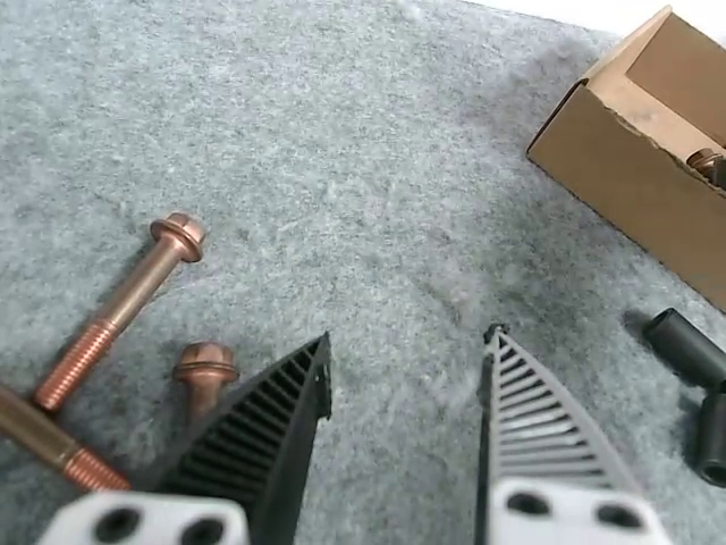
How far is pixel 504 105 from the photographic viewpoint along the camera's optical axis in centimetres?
30.8

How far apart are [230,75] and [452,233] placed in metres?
0.13

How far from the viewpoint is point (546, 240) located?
254 millimetres

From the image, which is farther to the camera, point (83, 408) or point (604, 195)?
point (604, 195)

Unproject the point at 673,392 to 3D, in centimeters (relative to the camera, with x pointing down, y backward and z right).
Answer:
(5.3, -22.4, 13.5)

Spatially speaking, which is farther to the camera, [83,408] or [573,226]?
[573,226]

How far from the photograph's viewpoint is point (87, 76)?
226 mm

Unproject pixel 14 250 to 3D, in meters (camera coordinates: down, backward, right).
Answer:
(-0.007, -0.174, -0.118)

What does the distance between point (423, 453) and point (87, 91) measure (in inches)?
7.99

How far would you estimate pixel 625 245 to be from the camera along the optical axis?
268 mm

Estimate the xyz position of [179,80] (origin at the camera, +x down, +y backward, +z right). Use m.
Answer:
(-0.090, -0.241, -0.086)

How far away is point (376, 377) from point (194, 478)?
0.11 meters

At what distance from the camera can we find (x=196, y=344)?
0.16m

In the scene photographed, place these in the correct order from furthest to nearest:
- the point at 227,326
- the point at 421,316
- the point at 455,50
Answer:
the point at 455,50 → the point at 421,316 → the point at 227,326

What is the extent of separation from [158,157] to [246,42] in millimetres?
95

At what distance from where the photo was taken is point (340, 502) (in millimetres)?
160

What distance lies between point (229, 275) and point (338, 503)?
0.291 feet

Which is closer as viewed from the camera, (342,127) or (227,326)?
(227,326)

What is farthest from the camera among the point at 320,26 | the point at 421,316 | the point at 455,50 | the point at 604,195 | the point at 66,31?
the point at 455,50

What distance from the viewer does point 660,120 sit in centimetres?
34.8

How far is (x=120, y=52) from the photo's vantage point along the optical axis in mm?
240

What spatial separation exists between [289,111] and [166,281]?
4.37 inches

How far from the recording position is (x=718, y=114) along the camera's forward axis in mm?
345
